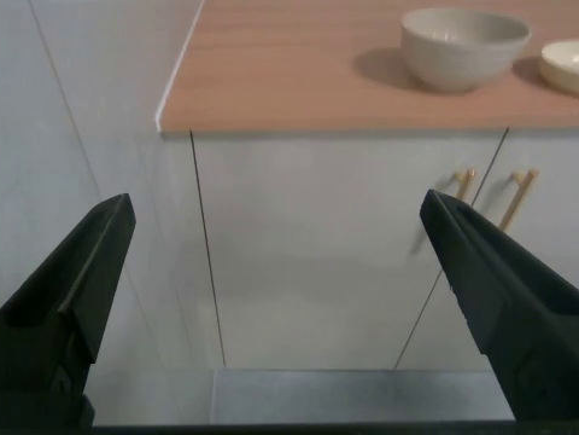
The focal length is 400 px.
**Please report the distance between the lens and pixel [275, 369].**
approx. 105.0 cm

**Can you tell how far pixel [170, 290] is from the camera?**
approx. 52.4 cm

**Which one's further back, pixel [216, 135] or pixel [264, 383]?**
pixel [264, 383]

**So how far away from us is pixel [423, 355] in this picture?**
approx. 99.1 cm

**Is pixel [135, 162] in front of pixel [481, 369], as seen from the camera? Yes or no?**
yes

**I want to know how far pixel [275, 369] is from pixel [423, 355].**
approx. 37.7 cm

